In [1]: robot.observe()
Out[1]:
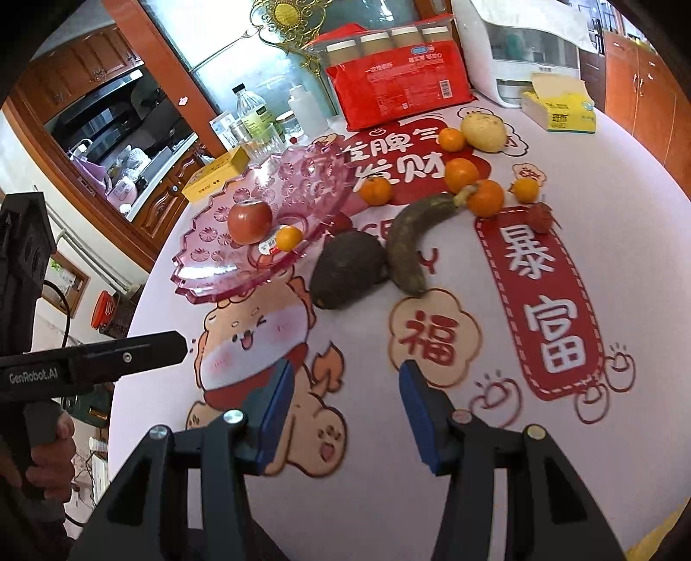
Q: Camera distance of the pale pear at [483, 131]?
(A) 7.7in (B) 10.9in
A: (B)
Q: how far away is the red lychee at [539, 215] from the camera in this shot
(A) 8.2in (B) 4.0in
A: (A)
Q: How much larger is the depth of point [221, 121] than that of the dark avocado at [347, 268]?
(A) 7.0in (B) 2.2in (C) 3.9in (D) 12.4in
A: (D)
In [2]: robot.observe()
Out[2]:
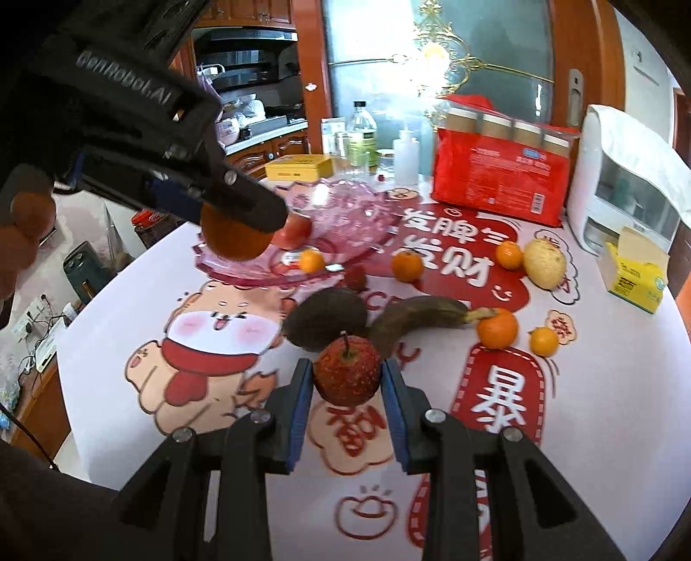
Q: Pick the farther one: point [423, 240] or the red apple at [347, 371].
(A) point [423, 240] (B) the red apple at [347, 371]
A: (A)
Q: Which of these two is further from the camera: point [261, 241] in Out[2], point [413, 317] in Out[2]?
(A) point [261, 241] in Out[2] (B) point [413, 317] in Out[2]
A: (B)
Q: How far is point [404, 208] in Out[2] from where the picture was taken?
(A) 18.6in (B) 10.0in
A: (A)
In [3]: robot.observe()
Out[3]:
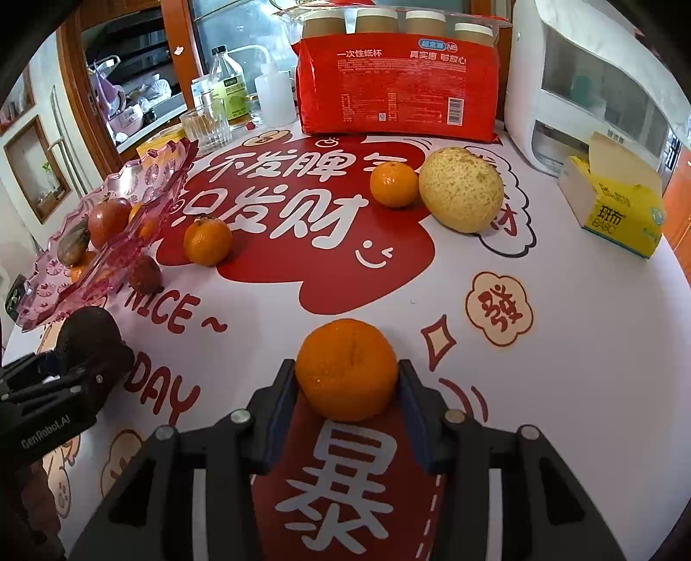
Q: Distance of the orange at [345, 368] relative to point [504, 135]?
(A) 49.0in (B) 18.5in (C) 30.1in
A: (B)
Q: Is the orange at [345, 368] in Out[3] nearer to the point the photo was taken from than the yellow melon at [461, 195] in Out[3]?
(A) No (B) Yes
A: (B)
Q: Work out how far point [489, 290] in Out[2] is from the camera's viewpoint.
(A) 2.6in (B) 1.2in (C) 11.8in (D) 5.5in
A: (C)
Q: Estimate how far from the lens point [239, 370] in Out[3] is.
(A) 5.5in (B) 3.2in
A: (A)
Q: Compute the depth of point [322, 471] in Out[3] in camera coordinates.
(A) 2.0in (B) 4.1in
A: (B)
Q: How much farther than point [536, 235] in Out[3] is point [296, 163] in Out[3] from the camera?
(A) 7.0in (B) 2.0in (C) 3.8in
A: (C)
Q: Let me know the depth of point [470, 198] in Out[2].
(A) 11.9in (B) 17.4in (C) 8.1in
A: (B)
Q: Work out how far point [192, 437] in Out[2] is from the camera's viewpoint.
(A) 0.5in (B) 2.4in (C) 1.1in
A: (B)
